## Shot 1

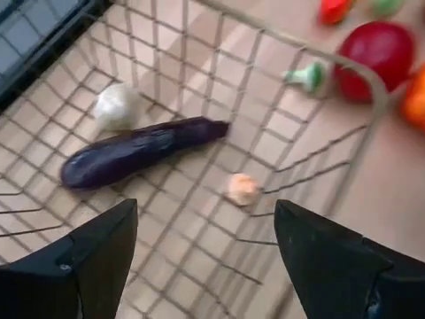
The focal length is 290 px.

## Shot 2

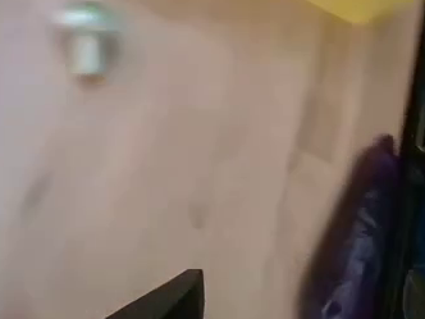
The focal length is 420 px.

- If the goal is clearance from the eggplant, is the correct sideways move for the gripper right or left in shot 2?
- left
